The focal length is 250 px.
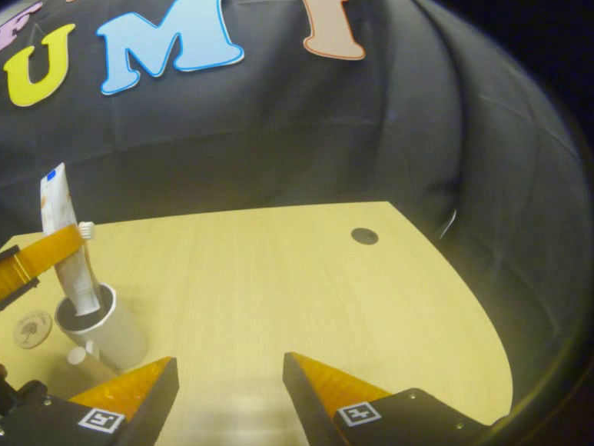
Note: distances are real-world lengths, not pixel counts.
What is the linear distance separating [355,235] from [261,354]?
31.8 centimetres

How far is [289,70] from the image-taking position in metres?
0.44

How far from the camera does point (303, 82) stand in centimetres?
45.9

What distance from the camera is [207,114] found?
1.526 ft

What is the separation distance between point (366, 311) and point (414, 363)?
0.372 ft

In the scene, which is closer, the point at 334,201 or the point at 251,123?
the point at 251,123

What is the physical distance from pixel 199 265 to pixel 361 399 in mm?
360

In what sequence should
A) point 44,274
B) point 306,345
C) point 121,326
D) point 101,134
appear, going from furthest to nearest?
point 101,134
point 44,274
point 306,345
point 121,326

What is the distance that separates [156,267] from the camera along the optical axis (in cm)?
36.7

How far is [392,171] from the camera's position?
0.60 metres

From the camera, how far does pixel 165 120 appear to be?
0.45 m

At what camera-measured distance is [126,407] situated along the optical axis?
0.183 ft

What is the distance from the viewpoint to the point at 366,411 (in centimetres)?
6.6

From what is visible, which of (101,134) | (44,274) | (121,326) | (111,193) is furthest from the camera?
(111,193)

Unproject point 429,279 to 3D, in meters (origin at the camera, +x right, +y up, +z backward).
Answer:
(0.241, -0.100, -0.380)

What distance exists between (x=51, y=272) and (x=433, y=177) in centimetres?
97.0

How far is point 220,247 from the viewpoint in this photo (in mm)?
434

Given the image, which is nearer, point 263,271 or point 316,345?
point 316,345

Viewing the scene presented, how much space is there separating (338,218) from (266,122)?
28.3 cm

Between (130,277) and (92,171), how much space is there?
0.38m

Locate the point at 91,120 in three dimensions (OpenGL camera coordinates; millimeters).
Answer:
(-471, 314, -400)

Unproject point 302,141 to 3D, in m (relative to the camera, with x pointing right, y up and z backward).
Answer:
(0.021, 0.205, -0.533)

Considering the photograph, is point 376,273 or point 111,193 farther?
point 111,193
